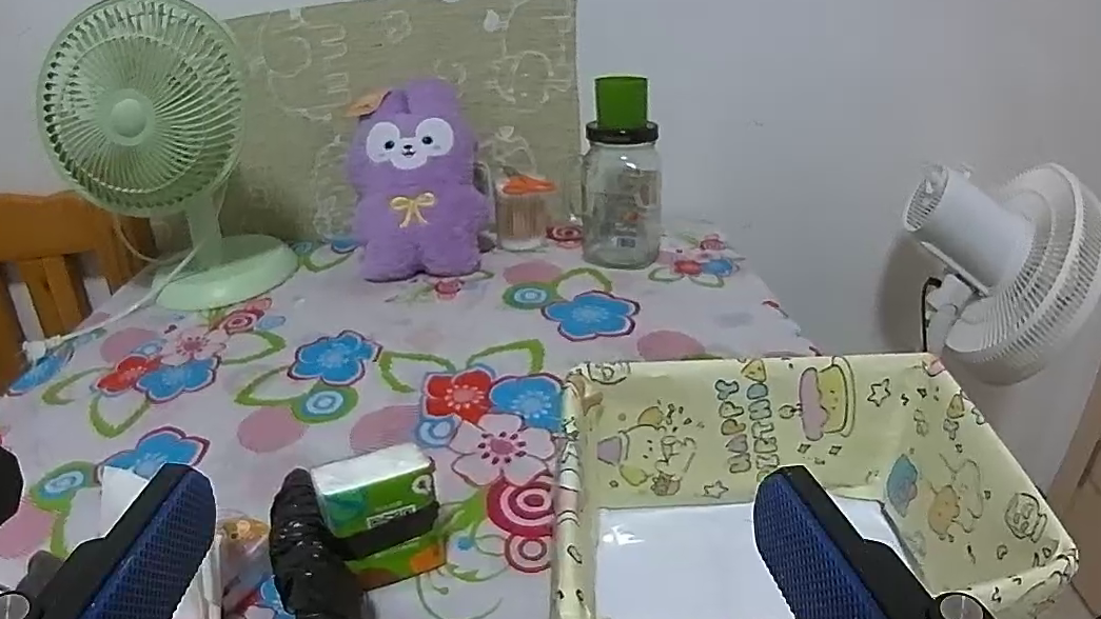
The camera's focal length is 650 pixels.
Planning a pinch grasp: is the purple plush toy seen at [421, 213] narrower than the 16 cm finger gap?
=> Yep
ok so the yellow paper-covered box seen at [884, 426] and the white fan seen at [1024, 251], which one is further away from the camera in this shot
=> The white fan
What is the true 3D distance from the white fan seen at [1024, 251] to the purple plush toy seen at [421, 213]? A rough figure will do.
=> Approx. 70 cm
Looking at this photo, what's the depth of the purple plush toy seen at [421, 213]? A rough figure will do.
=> Approx. 64 cm
